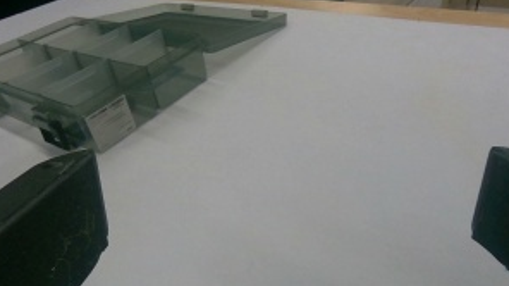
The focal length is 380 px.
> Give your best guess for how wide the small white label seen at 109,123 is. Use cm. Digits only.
3.2
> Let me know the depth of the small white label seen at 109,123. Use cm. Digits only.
26.7
